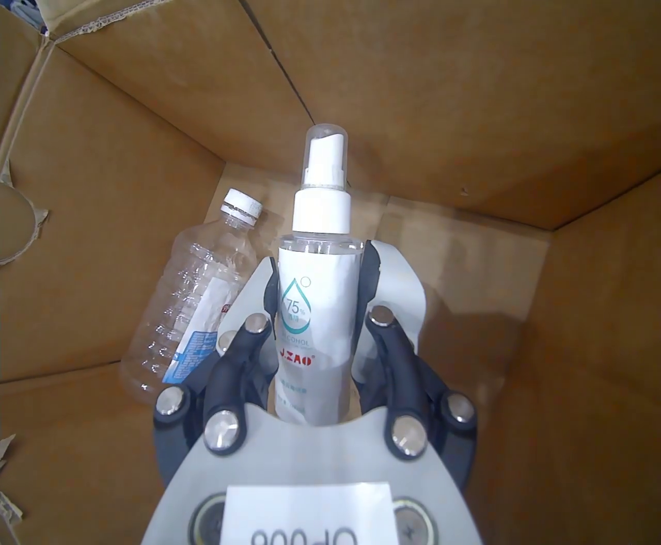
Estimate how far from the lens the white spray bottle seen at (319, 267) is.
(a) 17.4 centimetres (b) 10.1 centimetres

b

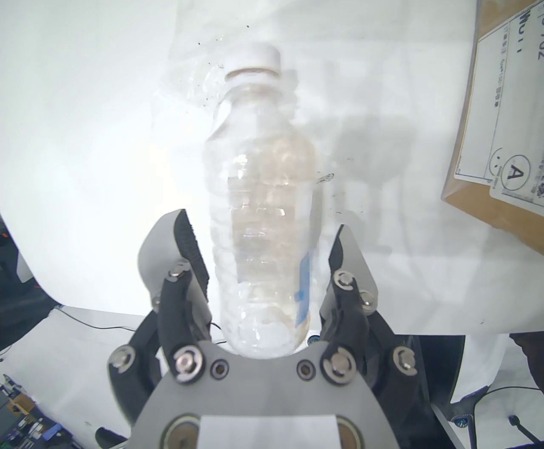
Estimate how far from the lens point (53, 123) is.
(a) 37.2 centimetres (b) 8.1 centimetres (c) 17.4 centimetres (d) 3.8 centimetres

c

